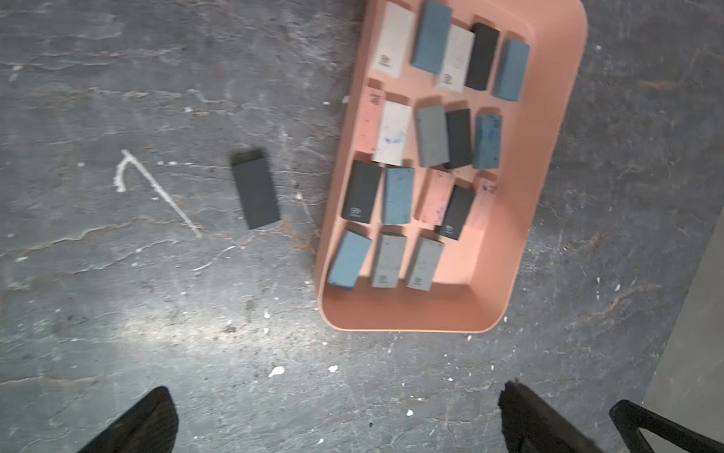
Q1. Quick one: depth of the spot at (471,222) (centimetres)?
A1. ~31.7 cm.

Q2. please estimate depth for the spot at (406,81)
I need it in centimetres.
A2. ~26.2 cm.

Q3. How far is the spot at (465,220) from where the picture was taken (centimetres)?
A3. ~31.0 cm.

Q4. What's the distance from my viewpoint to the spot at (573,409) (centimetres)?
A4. ~48.4 cm.

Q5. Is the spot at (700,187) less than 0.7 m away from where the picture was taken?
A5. Yes.

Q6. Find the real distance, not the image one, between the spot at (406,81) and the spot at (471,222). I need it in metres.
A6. ~0.133 m.

